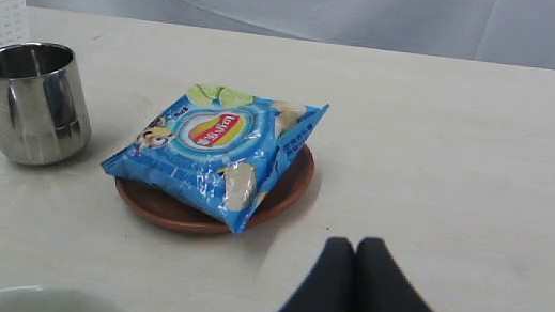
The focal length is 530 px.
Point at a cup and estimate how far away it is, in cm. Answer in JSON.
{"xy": [41, 103], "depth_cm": 41.1}
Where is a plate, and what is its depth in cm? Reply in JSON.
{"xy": [160, 208], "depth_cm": 39.1}
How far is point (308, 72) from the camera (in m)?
0.641
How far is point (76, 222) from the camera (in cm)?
39.0
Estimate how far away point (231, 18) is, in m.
0.937
